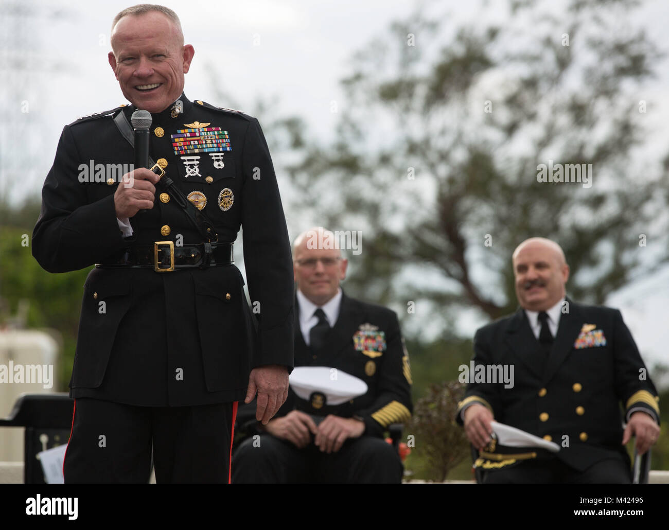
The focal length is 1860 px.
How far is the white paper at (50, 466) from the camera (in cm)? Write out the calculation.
Edge pixels: (58, 446), (58, 483)
Physical size ~ 16.4 cm
Size in pixels = 483 - 446 = 37 px
Depth = focal length * physical size / size in pixels = 1860 * 16.4 / 37 = 824.4 cm
